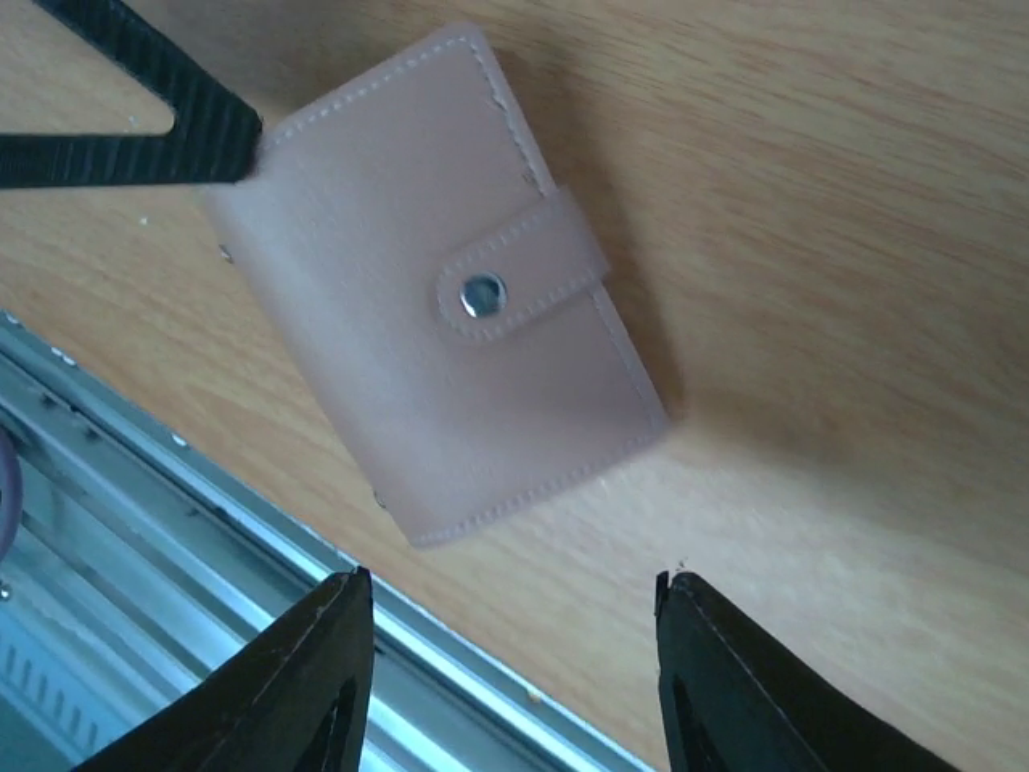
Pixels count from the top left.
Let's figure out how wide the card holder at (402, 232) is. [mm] 74 millimeters
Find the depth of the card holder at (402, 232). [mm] 134 millimeters
